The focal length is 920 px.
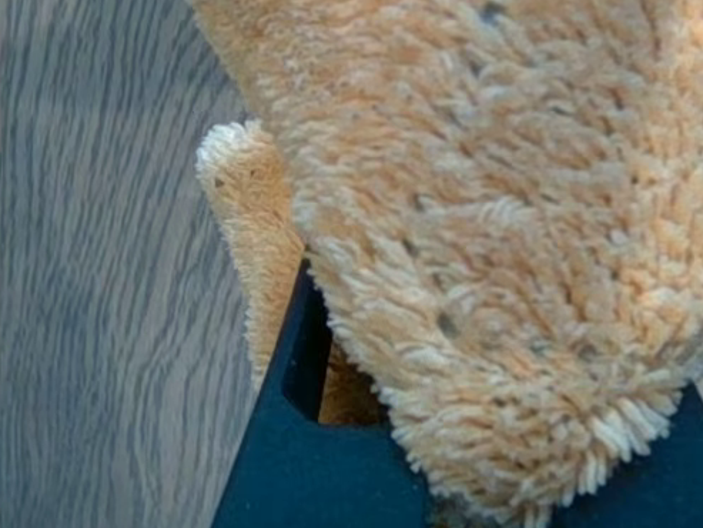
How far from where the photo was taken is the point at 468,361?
7.9cm

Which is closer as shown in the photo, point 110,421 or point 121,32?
point 121,32

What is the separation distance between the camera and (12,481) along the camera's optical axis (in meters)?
0.366

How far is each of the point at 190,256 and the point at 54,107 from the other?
0.064m

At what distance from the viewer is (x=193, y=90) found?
0.872 ft

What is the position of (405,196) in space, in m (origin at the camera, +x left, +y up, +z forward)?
(-0.005, 0.006, 0.077)

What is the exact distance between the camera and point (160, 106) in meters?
0.269

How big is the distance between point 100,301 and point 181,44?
3.94 inches

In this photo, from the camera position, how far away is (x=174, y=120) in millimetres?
272

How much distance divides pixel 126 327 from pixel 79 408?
4.4cm

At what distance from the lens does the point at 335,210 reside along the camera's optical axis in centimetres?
8.0

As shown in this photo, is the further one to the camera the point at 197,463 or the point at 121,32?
the point at 197,463

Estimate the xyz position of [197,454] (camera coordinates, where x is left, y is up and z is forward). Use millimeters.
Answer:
(58, -71, 355)

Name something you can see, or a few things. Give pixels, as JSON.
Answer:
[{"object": "cloth", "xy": [546, 54]}]

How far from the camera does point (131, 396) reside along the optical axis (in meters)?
0.338

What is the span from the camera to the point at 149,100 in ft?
0.879

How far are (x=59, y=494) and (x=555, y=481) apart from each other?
0.327m
